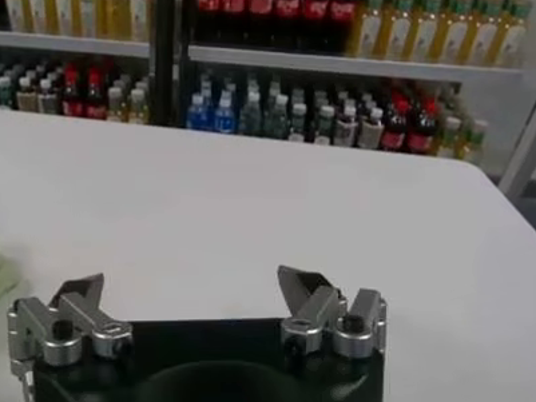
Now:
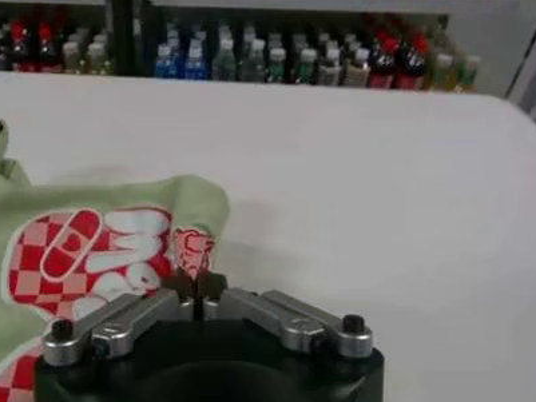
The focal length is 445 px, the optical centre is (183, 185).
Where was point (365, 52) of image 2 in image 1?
[380, 112]
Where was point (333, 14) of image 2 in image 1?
[352, 76]
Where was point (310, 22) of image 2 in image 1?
[331, 80]
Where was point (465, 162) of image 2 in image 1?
[429, 211]
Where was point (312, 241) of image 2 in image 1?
[302, 258]
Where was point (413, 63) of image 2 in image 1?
[424, 123]
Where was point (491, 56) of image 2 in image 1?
[498, 120]
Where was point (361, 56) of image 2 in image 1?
[376, 115]
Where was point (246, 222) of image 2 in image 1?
[256, 242]
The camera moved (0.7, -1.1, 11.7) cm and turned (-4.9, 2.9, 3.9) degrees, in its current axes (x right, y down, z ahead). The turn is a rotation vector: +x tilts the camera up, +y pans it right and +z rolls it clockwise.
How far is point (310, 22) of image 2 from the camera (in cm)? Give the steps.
In image 1: (331, 80)
Lens distortion: small
Without the rotation = (331, 80) rotated by (4.9, -2.9, -3.9) degrees = (301, 32)
Parallax in y = 32 − 22 = 10 px
Pixels from centre = 32 − 185 = -153 px
Depth = (focal length × move down − pixels from centre × move ahead) / parallax = (445 × (-1.1) − (-153) × 11.7) / 10 = (-489.5 − (-1790.1)) / 10 = 1300.6 / 10 = 130.1 cm
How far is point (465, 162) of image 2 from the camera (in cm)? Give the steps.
In image 1: (429, 211)
Lens distortion: small
Without the rotation = (429, 211) rotated by (4.9, -2.9, -3.9) degrees = (400, 157)
Parallax in x = 400 − 465 = -65 px
Pixels from centre = 400 − 183 = 217 px
Depth = (focal length × move right − pixels from centre × move ahead) / parallax = (445 × 0.7 − 217 × 11.7) / (-65) = (311.5 − 2538.9) / (-65) = -2227.4 / (-65) = 34.3 cm
